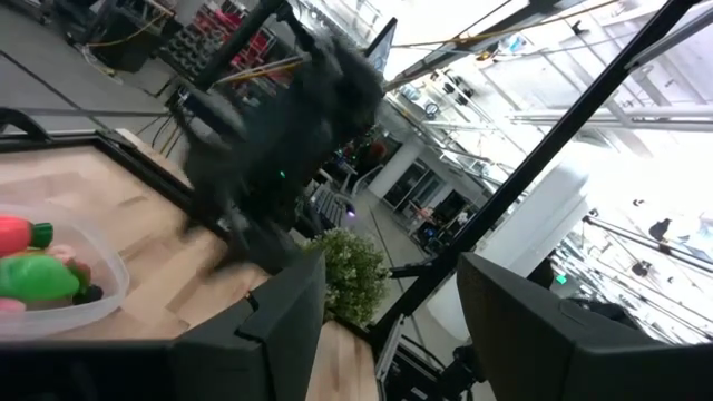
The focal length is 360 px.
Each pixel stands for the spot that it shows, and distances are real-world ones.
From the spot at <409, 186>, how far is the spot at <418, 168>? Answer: 292 millimetres.
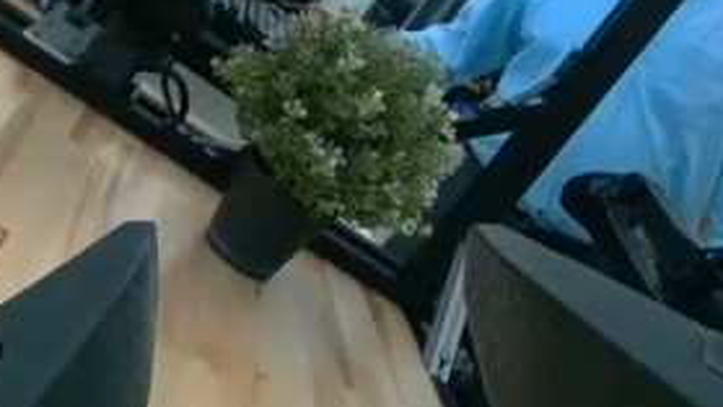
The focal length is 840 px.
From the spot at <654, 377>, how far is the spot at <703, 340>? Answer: 11 millimetres.
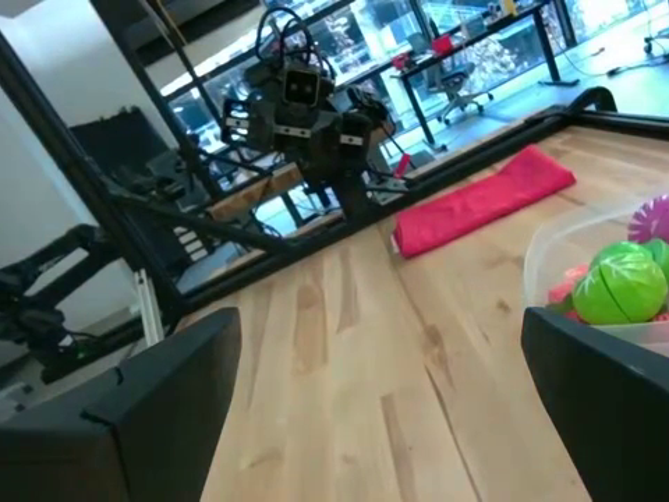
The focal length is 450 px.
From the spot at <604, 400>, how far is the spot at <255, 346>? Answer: 518 millimetres.
